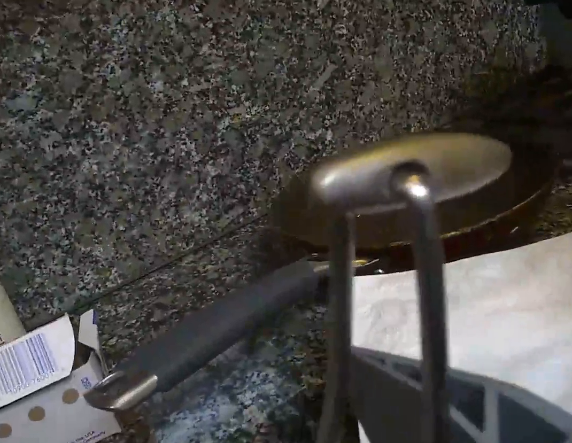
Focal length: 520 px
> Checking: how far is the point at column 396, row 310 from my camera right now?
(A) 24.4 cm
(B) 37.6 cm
(A)
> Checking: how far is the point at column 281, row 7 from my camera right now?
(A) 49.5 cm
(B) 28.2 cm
(A)
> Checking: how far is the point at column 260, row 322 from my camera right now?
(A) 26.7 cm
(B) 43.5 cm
(A)
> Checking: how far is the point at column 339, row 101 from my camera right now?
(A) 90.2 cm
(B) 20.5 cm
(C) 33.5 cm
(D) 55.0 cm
(D)
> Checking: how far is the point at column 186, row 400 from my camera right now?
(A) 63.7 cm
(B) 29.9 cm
(B)
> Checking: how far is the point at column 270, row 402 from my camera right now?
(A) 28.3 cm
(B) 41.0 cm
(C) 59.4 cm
(A)
